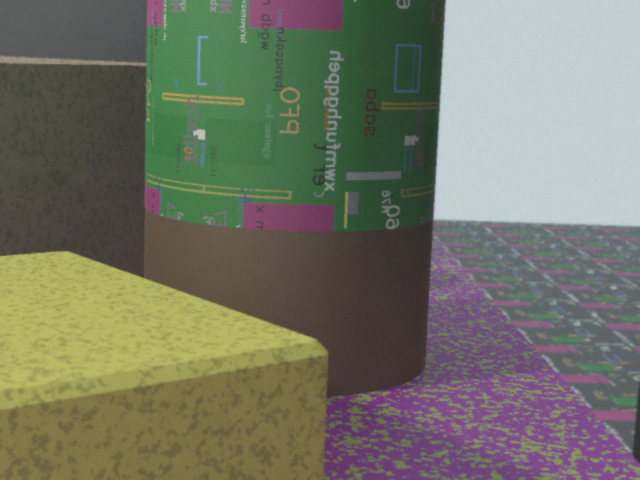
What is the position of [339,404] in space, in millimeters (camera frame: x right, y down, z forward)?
(5, 39, 265)

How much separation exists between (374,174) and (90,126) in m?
0.12

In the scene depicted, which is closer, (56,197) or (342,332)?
(342,332)

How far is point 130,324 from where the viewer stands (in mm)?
196

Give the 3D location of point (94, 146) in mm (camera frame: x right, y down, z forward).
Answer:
(-71, -29, 356)

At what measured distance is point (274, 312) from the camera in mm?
265

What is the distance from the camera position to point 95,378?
0.539 feet

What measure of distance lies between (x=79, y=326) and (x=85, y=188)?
0.546 ft

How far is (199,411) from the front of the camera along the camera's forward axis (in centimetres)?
17.5

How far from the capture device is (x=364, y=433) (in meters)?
0.24

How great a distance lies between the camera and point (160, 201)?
0.911ft

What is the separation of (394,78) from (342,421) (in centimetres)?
8.0

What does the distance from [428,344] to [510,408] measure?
60 millimetres

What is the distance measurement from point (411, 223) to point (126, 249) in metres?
0.13

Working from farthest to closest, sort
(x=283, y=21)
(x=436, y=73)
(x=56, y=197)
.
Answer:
(x=56, y=197) → (x=436, y=73) → (x=283, y=21)

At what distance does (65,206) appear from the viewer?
34.5 cm

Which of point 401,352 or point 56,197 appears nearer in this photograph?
point 401,352

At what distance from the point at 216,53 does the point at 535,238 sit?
170.31 inches

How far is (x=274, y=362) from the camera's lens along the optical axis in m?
0.18

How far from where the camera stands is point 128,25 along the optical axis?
837mm

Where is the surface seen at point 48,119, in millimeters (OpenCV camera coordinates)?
(-80, -36, 333)

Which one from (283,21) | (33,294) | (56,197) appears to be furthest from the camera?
(56,197)
